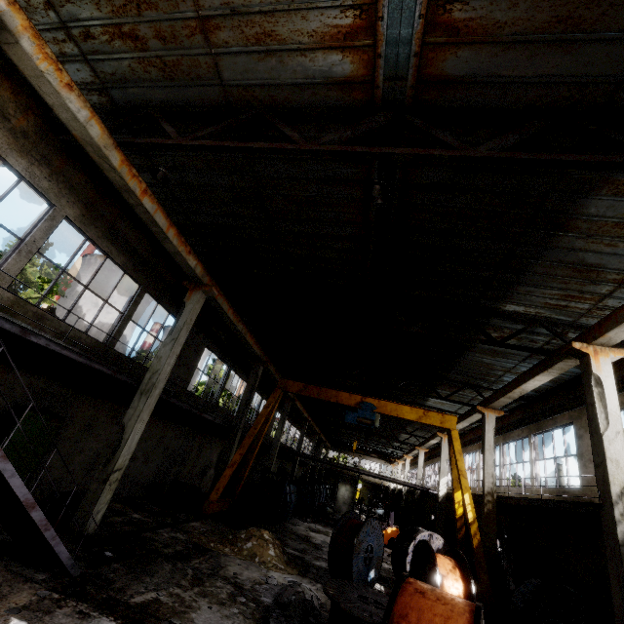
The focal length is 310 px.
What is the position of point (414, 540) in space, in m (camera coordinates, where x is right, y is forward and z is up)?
(3.71, 11.25, -8.24)

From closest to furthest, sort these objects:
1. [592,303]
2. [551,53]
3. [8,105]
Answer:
[551,53] < [8,105] < [592,303]

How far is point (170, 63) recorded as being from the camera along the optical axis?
21.7 feet

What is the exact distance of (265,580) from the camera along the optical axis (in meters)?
8.60

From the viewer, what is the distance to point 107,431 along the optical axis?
39.1ft

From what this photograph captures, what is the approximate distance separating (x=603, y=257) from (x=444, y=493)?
63.5 feet

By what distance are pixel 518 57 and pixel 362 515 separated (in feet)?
137

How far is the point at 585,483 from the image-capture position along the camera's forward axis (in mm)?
12188

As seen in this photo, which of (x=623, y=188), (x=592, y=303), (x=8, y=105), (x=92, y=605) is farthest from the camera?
(x=592, y=303)

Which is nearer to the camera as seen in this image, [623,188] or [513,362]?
[623,188]

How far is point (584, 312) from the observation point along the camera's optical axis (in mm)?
10102

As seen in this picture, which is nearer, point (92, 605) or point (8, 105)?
point (92, 605)

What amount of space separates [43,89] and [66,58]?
2035 mm

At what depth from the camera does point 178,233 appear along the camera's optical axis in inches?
377

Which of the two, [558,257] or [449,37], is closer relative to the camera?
[449,37]

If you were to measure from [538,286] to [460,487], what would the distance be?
365 inches

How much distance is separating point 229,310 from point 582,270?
12.1 metres

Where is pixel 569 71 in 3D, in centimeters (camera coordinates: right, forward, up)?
(424, 513, 395)

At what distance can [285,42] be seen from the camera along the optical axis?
5797 mm

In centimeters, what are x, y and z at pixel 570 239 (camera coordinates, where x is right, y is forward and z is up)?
(654, 788, 183)

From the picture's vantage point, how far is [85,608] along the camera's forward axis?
5.21m

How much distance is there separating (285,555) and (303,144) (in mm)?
12749

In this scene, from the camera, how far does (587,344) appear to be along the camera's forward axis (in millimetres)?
8539
